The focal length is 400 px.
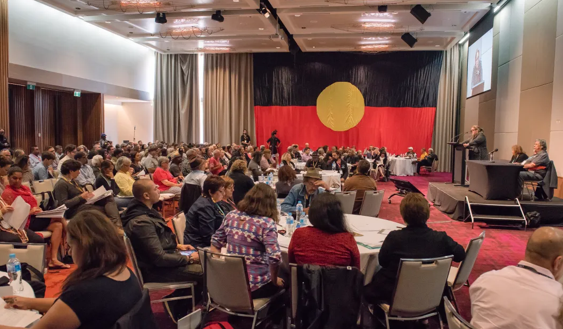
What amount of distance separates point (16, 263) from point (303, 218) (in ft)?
7.47

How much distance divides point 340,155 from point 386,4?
430cm

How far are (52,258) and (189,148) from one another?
812 cm

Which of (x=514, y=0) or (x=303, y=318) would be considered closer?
(x=303, y=318)

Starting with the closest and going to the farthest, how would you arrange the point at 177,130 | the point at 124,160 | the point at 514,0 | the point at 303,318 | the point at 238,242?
the point at 303,318 < the point at 238,242 < the point at 124,160 < the point at 514,0 < the point at 177,130

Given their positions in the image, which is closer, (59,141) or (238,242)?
(238,242)

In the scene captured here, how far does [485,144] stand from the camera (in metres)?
9.00

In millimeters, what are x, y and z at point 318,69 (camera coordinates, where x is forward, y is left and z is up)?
(18001, -1661, 4251)

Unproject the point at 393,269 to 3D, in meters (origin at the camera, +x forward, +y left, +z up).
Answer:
(2.69, -0.75, -0.70)

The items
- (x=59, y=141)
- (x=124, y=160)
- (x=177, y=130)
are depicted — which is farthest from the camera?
(x=177, y=130)

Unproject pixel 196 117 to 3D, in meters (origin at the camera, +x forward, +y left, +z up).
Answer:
(18.90, 3.99, 2.23)

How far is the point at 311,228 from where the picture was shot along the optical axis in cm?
262

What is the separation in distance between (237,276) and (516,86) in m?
10.2

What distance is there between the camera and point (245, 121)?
18661mm

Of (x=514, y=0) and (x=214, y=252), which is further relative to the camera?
(x=514, y=0)

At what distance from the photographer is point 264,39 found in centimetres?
1533

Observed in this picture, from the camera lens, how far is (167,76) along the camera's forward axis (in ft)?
61.9

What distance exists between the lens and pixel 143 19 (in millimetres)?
12683

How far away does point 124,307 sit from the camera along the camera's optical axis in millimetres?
1658

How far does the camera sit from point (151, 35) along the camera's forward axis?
14993 mm

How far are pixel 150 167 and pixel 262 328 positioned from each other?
6532 mm

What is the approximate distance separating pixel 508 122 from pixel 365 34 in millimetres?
5745

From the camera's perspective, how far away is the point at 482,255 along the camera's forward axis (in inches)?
208
